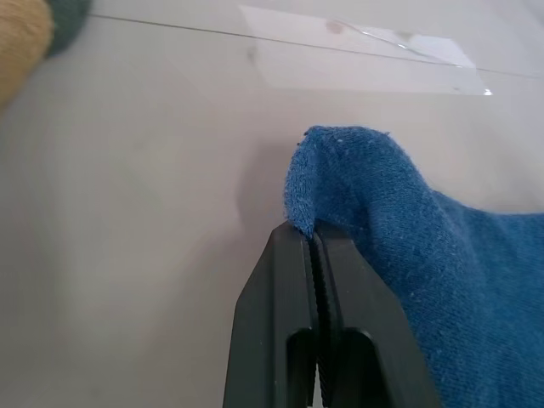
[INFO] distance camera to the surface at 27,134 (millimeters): 101
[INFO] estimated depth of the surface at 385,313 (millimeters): 62
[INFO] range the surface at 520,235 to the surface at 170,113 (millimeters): 151
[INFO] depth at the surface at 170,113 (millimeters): 125
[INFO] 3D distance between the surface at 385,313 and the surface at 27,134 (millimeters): 112
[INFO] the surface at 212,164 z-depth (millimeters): 118
